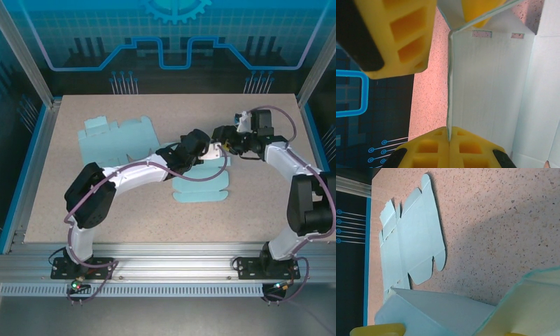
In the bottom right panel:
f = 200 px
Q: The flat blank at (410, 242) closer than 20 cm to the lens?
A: no
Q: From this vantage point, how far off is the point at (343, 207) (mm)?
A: 772 mm
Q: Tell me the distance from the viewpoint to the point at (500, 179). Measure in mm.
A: 268 mm
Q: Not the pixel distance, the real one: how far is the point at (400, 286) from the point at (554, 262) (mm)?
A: 375 mm
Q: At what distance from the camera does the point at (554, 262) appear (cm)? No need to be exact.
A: 20 cm
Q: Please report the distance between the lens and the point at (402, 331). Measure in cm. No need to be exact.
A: 13 cm
